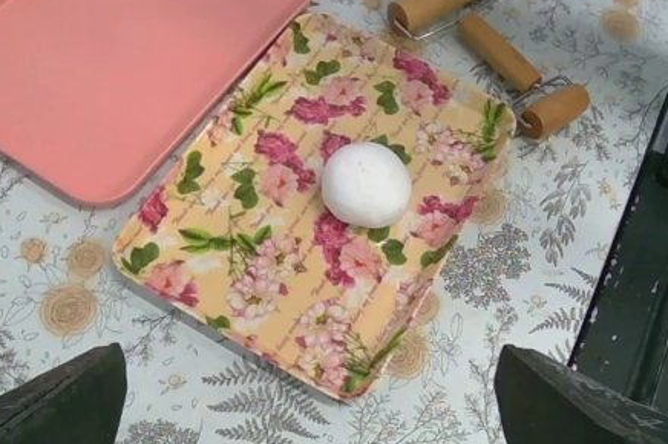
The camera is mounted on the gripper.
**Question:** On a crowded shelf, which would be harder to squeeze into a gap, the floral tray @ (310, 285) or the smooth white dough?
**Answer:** the floral tray

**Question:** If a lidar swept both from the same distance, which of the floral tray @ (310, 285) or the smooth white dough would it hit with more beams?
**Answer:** the floral tray

